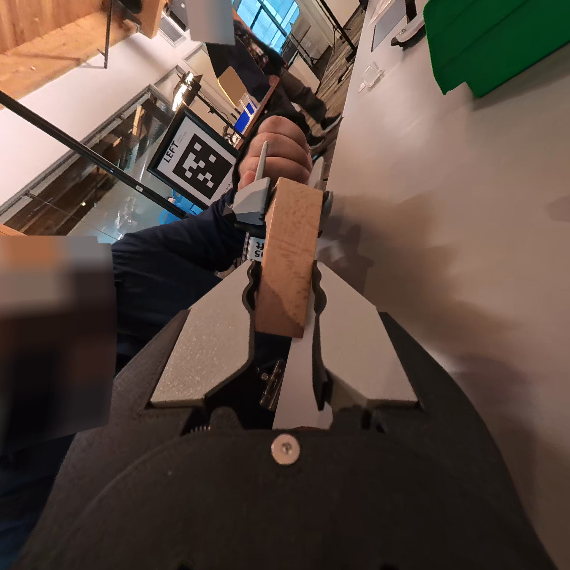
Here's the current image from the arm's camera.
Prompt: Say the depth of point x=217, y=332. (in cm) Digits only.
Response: 8.3

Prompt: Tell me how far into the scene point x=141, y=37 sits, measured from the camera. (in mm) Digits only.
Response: 3970

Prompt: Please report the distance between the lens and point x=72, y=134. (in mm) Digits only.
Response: 3121

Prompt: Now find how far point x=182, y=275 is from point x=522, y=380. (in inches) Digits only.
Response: 18.7

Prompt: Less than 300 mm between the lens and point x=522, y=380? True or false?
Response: true

